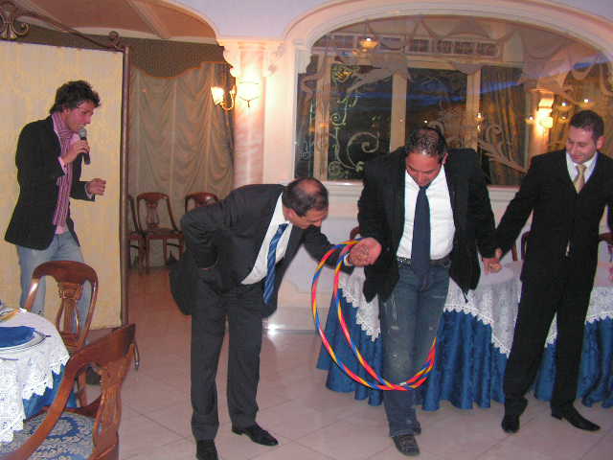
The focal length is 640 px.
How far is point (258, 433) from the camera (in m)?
3.31
